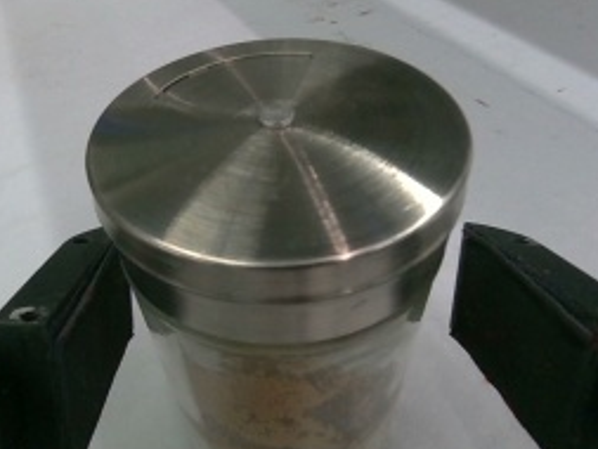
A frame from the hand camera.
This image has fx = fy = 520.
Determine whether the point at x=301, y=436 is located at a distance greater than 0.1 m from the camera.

nope

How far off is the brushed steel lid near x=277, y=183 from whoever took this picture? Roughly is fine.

0.06 m

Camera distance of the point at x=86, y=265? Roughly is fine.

0.08 m

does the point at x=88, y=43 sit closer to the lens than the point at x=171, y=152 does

nope

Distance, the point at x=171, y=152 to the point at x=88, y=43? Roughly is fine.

0.29 m

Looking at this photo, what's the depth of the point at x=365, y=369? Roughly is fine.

0.07 m

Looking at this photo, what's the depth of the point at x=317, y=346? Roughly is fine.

0.05 m

